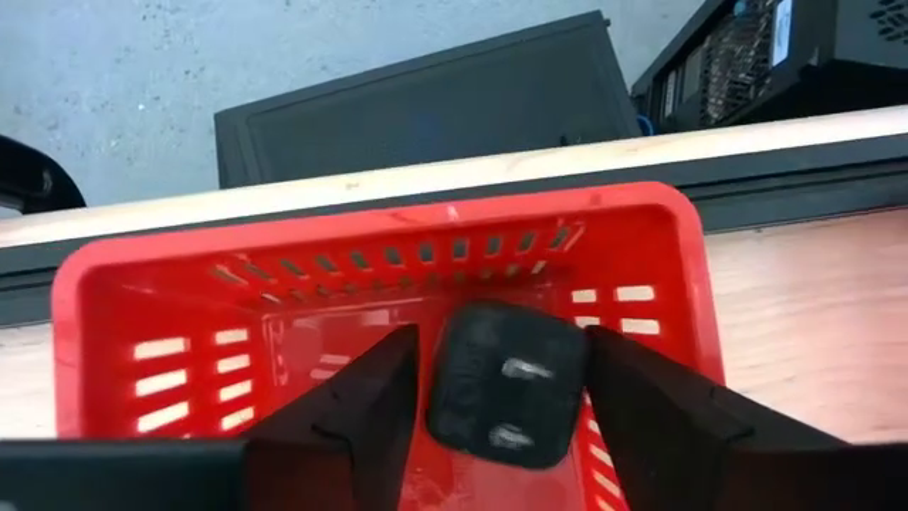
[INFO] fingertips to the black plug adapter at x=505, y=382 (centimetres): 2.0
